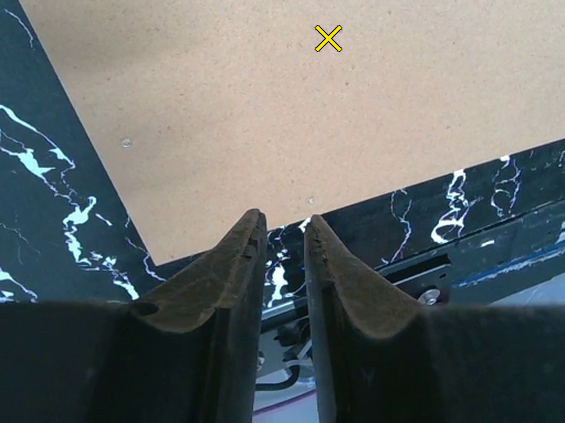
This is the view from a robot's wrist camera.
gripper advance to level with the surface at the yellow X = 10 cm
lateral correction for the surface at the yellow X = Right
